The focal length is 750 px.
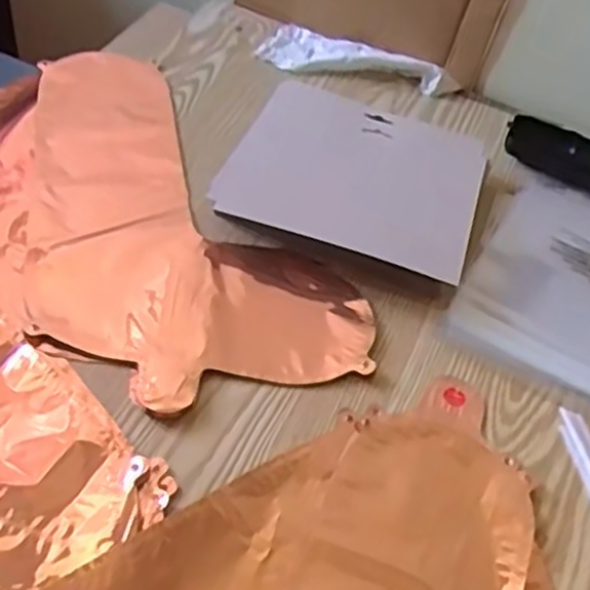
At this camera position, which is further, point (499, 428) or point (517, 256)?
point (517, 256)

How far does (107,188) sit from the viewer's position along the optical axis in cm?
62.4

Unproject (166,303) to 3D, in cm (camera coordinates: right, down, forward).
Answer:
(-9.4, 0.6, 54.0)

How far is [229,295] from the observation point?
56.1 cm

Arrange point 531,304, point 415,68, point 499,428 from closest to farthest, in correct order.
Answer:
point 499,428 < point 531,304 < point 415,68

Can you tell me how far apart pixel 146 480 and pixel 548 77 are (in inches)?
22.95

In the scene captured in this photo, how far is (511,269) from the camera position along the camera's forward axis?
0.62 metres

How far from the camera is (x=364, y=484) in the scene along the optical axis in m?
0.47

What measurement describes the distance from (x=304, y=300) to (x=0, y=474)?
0.25 meters

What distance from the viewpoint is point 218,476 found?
1.522 feet

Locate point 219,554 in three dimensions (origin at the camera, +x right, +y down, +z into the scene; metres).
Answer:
(-0.044, 0.149, 0.426)

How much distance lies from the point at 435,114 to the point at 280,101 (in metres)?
0.17

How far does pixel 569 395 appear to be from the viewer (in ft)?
1.81

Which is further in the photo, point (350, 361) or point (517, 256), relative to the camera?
point (517, 256)

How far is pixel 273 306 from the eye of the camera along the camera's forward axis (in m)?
0.56

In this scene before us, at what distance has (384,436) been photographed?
0.50m

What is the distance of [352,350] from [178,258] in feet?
0.51

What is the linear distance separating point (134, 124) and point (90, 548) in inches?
16.19

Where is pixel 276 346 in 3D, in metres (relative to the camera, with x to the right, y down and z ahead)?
(-0.014, 0.036, 0.530)

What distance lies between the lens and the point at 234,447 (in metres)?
0.48

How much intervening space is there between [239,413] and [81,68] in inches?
16.91

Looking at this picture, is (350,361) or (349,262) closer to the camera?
(350,361)

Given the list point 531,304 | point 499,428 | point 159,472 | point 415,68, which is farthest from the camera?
point 415,68
